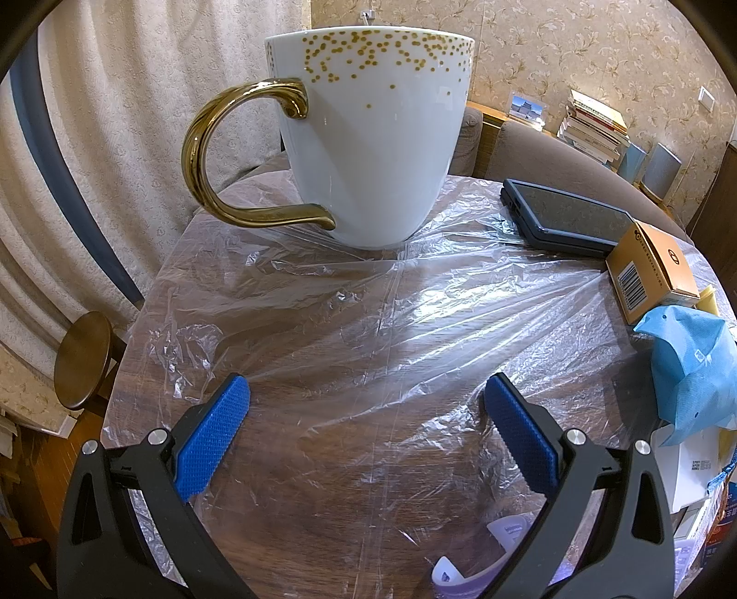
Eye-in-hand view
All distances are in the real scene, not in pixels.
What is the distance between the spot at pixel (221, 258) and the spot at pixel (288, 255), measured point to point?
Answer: 1.6in.
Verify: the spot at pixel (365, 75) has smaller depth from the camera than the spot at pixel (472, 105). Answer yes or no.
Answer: Yes.
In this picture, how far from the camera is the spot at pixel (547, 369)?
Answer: 4.2in.
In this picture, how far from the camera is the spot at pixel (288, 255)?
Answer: 5.6in.
